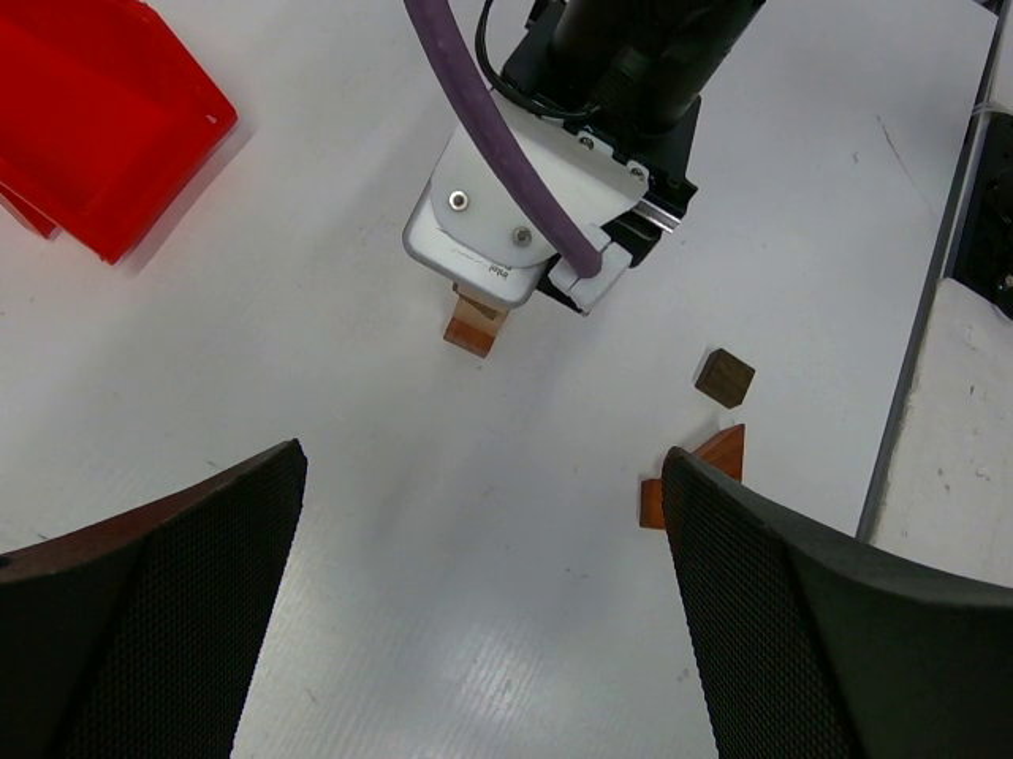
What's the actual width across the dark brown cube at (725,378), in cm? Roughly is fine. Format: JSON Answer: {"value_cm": 3}
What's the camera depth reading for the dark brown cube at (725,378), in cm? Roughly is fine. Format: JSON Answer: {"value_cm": 41}
